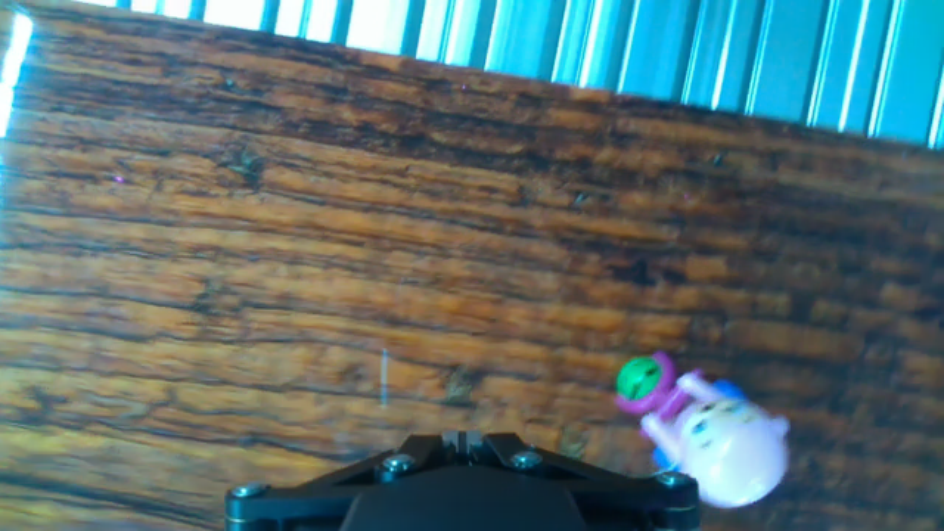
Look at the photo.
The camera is 38.9 centimetres above the tabletop.
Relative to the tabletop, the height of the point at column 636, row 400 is 2.3 centimetres.
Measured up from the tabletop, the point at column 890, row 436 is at 0.0 centimetres.
